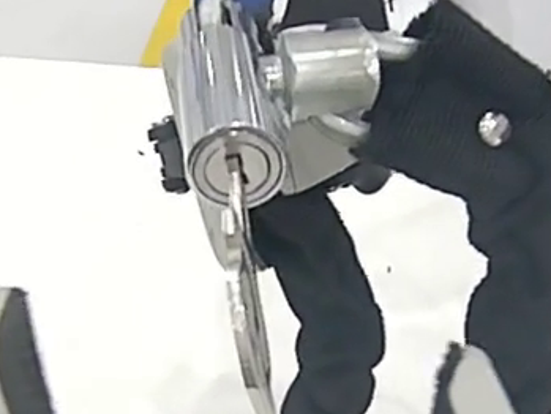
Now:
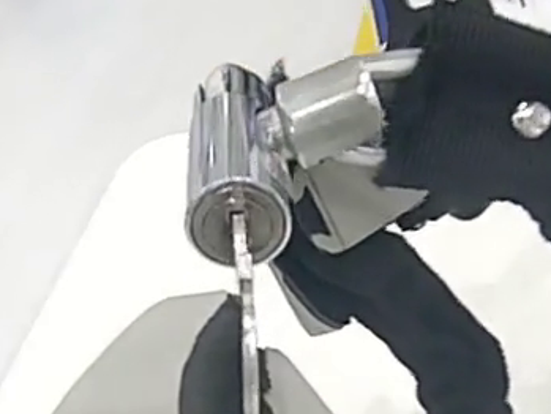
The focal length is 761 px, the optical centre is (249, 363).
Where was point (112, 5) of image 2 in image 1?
out of view
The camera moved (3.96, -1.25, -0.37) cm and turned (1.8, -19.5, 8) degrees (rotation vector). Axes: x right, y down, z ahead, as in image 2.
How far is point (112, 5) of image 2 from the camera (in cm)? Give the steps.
In image 1: out of view, so can't triangulate
Estimated depth ≈ 288.8 cm
